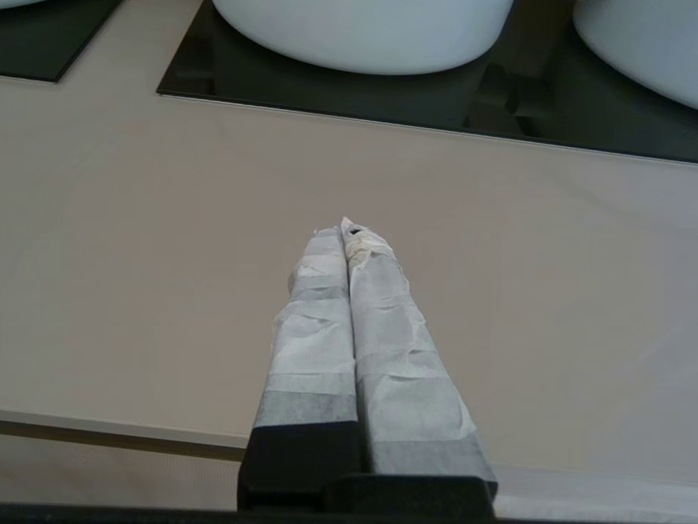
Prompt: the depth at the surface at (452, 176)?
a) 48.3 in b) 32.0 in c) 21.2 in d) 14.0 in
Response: d

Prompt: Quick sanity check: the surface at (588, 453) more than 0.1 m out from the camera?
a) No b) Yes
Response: b

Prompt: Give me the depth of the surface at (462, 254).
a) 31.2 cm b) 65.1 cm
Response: a

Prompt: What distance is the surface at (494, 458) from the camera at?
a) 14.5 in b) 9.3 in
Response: b

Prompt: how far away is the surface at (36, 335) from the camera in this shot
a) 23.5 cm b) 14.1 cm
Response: a

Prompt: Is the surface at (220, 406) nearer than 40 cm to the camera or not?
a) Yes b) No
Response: a

